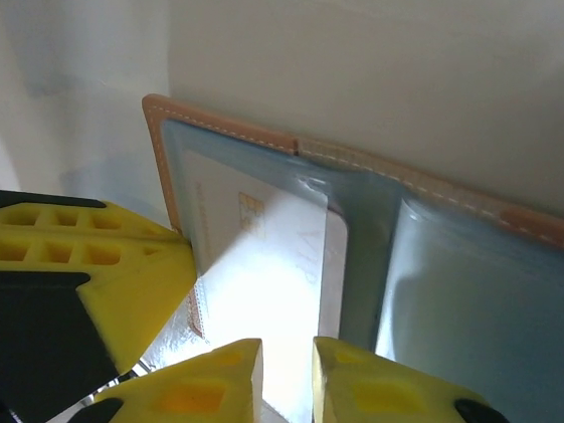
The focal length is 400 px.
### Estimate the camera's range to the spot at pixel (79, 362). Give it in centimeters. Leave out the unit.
11.2

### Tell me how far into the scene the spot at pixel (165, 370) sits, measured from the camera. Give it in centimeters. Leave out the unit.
7.3

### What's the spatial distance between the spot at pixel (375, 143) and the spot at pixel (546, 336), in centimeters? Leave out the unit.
4.7

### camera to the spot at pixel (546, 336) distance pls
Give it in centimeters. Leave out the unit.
7.0

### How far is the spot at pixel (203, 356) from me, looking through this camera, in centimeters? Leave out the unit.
7.9

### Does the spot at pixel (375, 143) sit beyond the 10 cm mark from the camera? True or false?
False.

